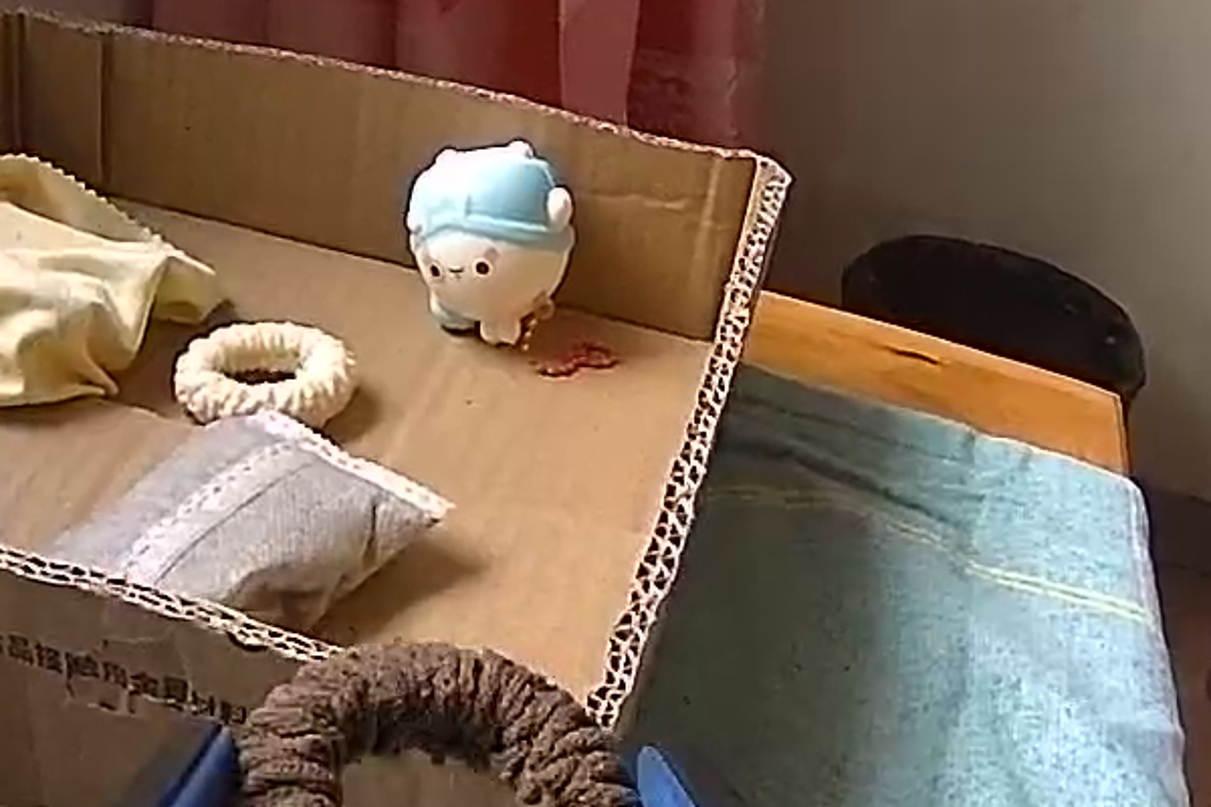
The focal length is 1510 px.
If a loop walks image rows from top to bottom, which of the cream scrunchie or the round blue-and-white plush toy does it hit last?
the cream scrunchie
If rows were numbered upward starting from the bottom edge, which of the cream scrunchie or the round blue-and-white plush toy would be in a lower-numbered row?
the cream scrunchie
